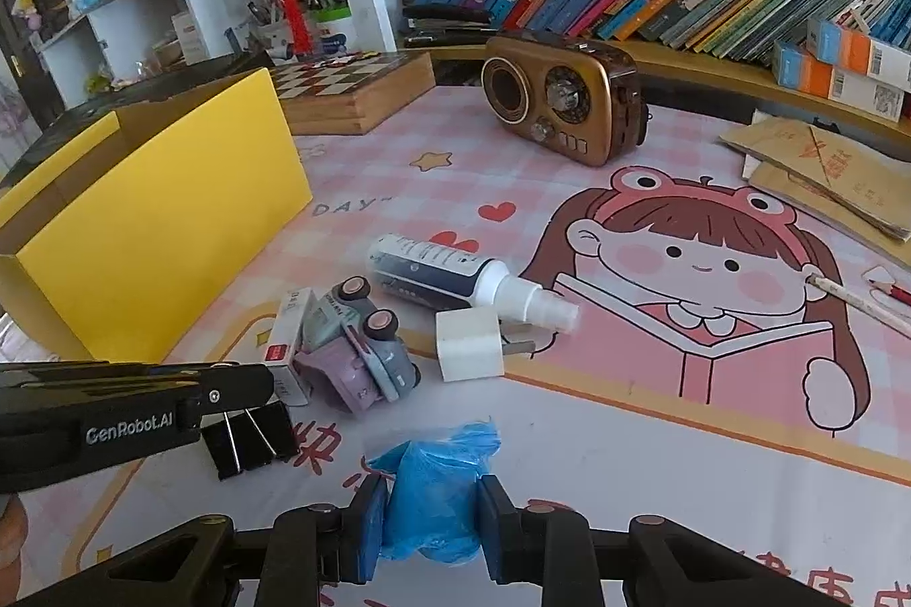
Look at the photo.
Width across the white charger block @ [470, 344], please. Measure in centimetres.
Around 2.9 cm.
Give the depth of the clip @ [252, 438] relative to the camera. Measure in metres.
Around 0.216 m.
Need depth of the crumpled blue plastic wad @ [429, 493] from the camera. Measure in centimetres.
Around 13.6 cm.
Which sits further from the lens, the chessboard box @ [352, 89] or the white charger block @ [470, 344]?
The chessboard box.
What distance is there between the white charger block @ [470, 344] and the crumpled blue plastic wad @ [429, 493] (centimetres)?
Around 9.5 cm.
